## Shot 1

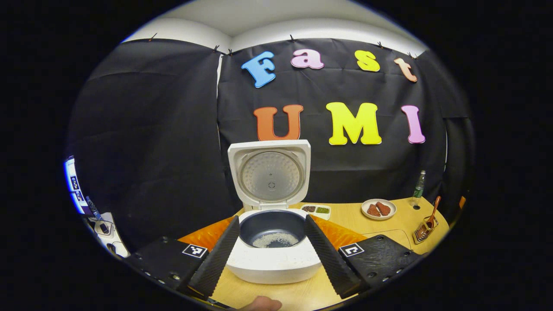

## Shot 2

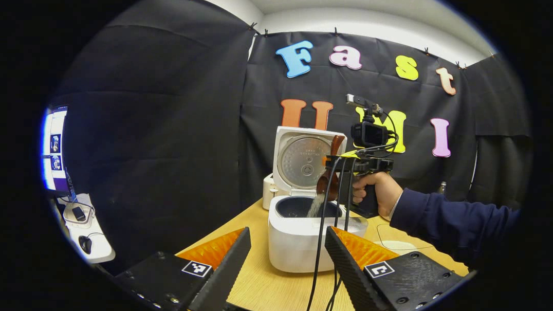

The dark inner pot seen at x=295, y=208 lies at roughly 503 mm from the camera.
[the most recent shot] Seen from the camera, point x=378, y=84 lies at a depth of 806 mm.
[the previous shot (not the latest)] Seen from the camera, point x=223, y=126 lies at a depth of 877 mm.
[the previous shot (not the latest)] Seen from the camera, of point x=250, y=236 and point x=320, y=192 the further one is point x=320, y=192.
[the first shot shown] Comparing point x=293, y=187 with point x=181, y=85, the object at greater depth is point x=181, y=85.
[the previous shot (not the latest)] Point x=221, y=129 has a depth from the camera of 881 mm.
